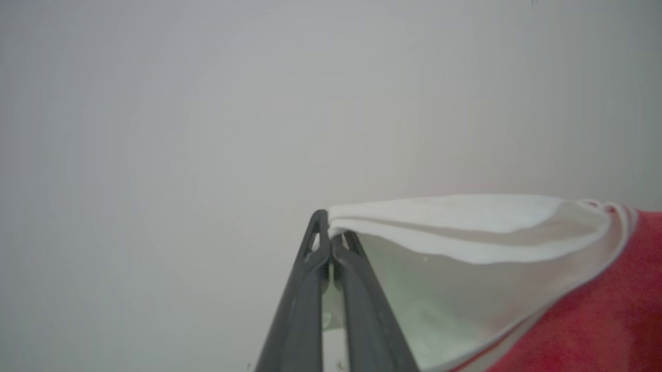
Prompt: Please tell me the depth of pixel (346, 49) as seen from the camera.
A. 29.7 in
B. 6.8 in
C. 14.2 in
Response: C

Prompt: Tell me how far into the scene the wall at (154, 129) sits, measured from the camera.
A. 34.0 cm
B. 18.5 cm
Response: A

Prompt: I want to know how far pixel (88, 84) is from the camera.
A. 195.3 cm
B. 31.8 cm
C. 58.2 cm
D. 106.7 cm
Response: B

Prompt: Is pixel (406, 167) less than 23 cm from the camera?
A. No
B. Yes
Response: A

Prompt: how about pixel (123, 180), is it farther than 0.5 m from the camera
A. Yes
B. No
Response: B

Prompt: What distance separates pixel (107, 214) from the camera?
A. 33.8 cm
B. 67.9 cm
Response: A

